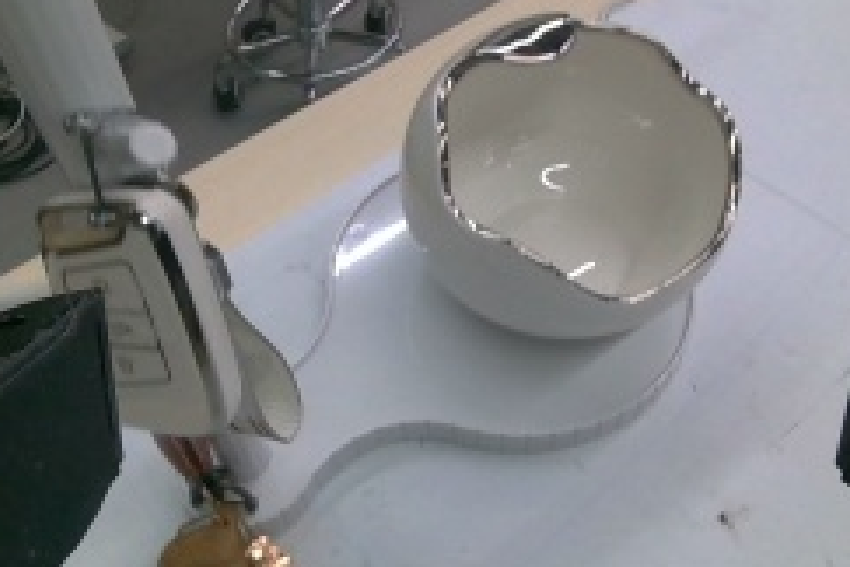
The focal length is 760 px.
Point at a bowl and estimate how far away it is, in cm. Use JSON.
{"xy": [568, 148], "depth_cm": 34.7}
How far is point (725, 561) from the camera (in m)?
0.284
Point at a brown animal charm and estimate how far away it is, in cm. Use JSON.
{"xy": [225, 561], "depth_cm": 27.4}
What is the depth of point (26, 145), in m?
1.370
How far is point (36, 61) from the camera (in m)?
0.138
